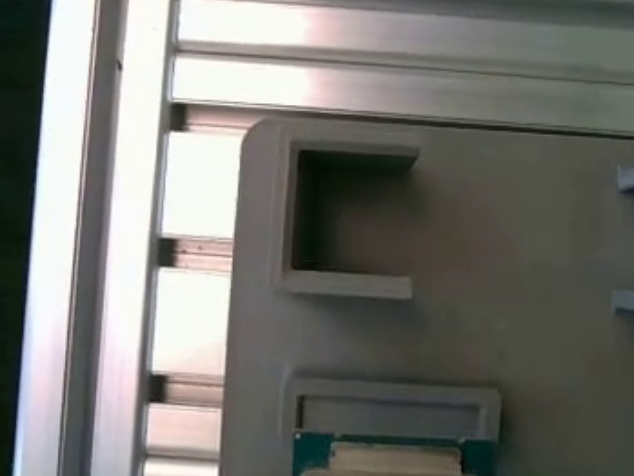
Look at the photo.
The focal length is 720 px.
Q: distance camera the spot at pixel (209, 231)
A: The camera is 21.3 centimetres from the spot at pixel (209, 231).
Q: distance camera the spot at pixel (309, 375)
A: The camera is 20.3 centimetres from the spot at pixel (309, 375).
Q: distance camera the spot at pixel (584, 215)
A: The camera is 20.2 centimetres from the spot at pixel (584, 215).
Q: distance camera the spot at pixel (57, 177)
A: The camera is 21.4 centimetres from the spot at pixel (57, 177).
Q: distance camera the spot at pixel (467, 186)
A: The camera is 20.4 centimetres from the spot at pixel (467, 186).
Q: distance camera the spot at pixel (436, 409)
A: The camera is 19.0 centimetres from the spot at pixel (436, 409).
